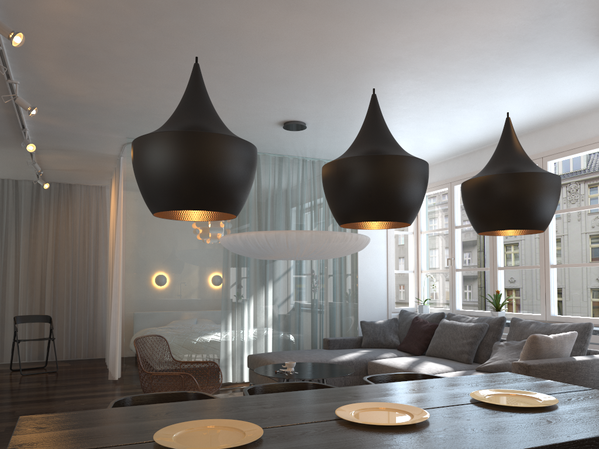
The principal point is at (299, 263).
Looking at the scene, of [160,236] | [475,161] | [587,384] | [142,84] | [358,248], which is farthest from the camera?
[475,161]

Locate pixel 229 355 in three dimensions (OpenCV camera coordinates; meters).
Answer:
(-0.81, 1.06, 5.96)

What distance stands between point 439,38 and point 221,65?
1535 millimetres

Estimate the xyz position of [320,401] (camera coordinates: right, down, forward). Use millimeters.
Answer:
(90, 598, 2242)

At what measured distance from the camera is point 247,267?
20.0ft

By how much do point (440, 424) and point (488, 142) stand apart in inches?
185

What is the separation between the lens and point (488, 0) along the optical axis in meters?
2.92

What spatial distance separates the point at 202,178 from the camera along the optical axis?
1551 millimetres

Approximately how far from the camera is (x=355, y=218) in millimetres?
1888

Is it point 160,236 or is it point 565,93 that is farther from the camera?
point 160,236

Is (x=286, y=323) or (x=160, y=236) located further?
(x=286, y=323)

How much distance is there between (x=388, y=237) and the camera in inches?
271

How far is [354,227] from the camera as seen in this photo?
2129mm

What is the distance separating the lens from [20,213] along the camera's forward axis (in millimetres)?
7812

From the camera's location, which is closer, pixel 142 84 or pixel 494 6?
pixel 494 6

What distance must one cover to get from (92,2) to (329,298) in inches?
171

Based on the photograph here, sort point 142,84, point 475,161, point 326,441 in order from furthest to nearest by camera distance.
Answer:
point 475,161, point 142,84, point 326,441

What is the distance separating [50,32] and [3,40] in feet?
1.20

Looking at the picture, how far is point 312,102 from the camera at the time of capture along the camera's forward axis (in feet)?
14.9

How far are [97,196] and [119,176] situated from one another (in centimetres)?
199

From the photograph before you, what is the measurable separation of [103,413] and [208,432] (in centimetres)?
54

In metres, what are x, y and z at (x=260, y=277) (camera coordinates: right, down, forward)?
(-0.47, 0.17, 6.15)

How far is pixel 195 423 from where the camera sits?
1836 mm
